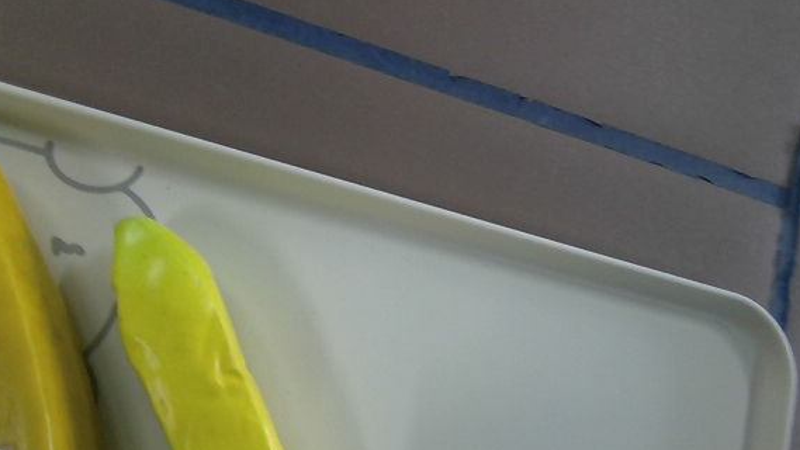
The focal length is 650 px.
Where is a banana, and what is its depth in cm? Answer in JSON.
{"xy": [183, 349], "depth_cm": 19.0}
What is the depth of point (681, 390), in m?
0.26
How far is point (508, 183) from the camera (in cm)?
25.8
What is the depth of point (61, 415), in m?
0.18
